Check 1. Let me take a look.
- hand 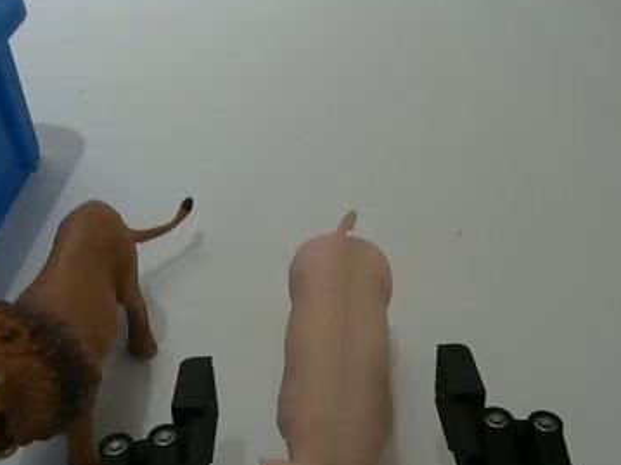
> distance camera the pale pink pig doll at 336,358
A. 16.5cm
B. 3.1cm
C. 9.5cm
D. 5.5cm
A
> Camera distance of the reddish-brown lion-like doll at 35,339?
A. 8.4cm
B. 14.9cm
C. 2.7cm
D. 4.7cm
B
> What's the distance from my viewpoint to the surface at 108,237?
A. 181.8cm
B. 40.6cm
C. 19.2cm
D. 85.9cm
C
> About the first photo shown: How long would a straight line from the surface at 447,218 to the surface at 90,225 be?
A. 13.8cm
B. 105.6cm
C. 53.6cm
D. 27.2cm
A
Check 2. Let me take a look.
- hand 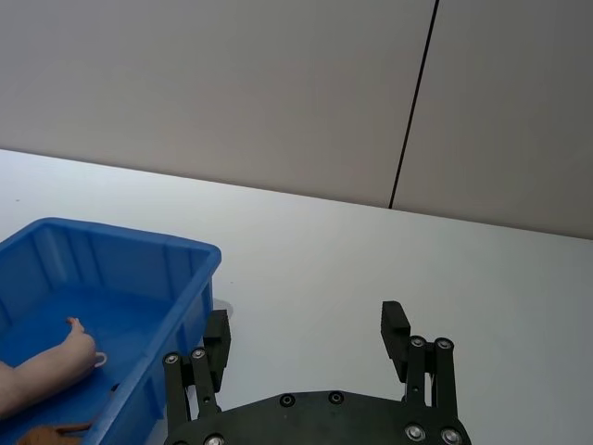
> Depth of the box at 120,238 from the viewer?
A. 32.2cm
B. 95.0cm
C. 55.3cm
A
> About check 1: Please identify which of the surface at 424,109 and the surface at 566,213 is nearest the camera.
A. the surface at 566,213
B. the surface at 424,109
A
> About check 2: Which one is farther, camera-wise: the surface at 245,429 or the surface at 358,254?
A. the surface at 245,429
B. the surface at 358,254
B
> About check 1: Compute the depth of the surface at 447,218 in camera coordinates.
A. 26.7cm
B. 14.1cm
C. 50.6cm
A
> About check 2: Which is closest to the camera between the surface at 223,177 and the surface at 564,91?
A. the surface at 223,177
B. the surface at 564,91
B
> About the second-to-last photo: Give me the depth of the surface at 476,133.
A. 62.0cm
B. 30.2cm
B
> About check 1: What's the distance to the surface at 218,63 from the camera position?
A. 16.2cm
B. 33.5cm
B
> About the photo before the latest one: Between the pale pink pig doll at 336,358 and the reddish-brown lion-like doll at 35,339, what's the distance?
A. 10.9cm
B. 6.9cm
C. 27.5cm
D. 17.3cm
B
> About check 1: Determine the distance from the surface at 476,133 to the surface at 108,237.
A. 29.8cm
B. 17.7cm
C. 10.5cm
B
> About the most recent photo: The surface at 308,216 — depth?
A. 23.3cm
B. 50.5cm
B
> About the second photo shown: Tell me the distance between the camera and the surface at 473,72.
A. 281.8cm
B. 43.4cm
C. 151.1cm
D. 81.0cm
B
